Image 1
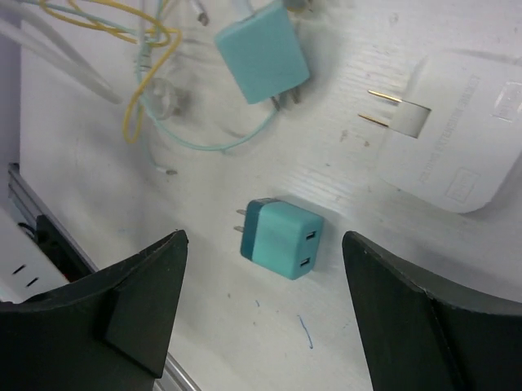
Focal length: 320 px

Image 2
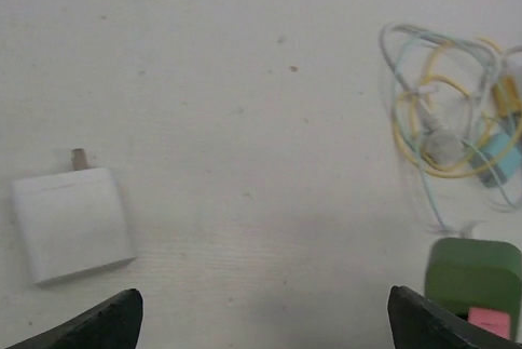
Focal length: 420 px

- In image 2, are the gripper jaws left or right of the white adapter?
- right
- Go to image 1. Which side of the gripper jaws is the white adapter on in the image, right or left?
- right
